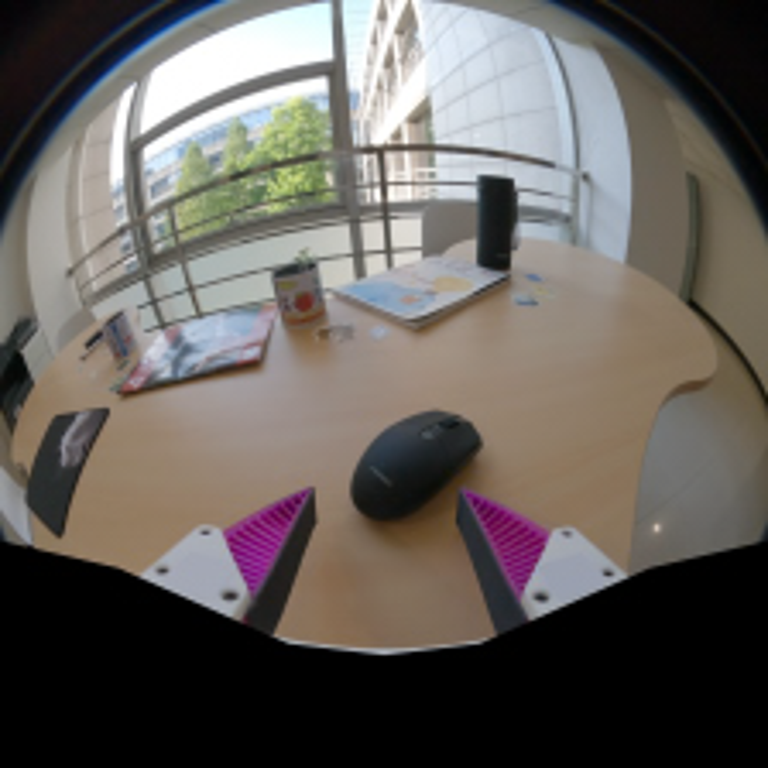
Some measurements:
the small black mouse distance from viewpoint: 19.8 cm
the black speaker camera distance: 49.0 cm
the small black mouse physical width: 5.3 cm
